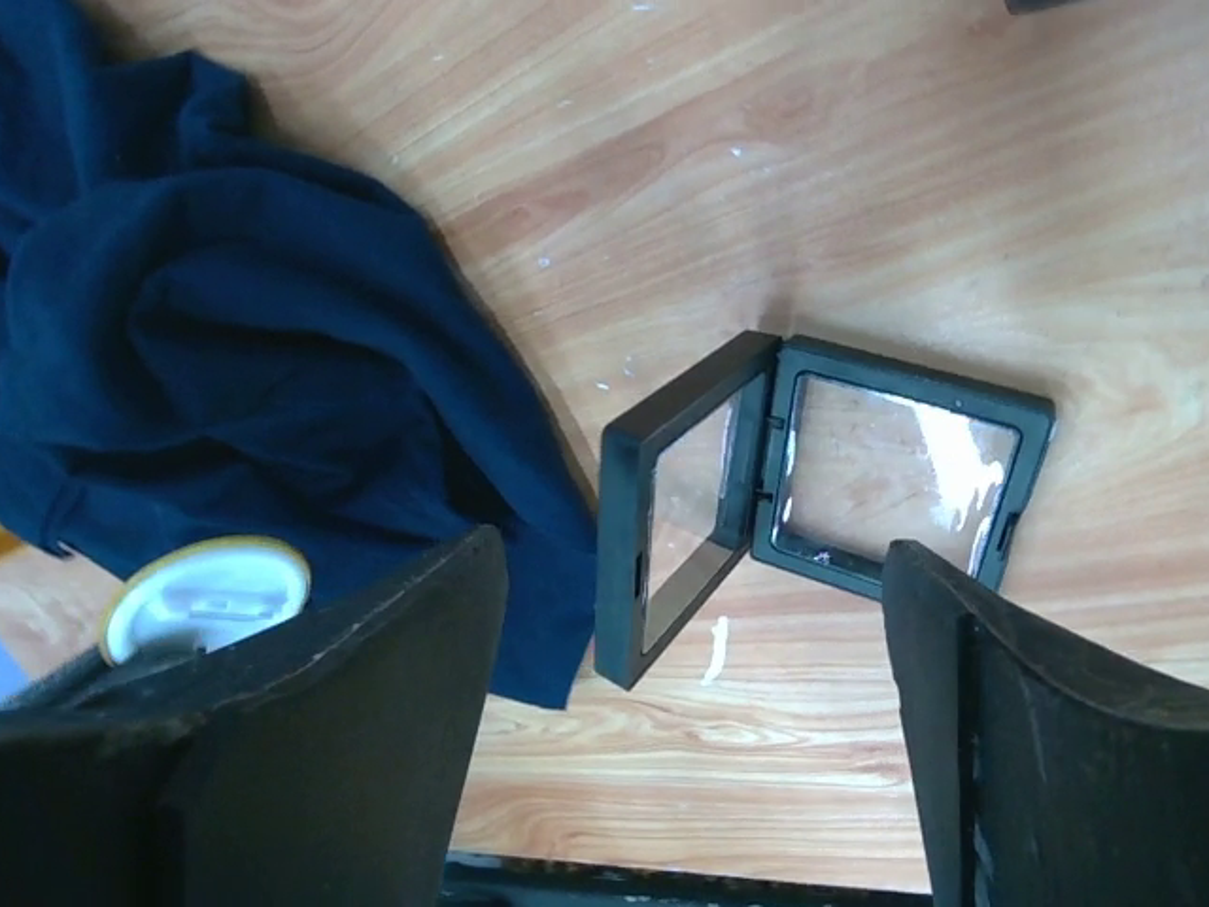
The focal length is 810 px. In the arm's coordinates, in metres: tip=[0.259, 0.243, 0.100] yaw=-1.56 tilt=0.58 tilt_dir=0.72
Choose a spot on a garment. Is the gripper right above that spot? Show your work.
Garment: pixel (221, 367)
Going straight down, the gripper lands at: (827, 390)
Gap right in the picture ≈ -0.152 m
Gap up in the picture ≈ 0.008 m
Picture right, in the arm's axes = (cos(yaw), sin(yaw)) = (cos(-1.56), sin(-1.56)) = (0.011, -1.000)
Picture up, in the arm's axes = (-sin(yaw), cos(yaw)) = (1.000, 0.011)
Move = gap right × picture right + gap up × picture up = -0.152 × (0.011, -1.000) + 0.008 × (1.000, 0.011) = (0.006, 0.152) m
New position = tip + move = (0.259, 0.243) + (0.006, 0.152) = (0.265, 0.395) m
Length of the move = √(0.006² + 0.152²) = 0.152 m
Lined up (within 0.02 m)? 0.152 ≥ 0.02, so no
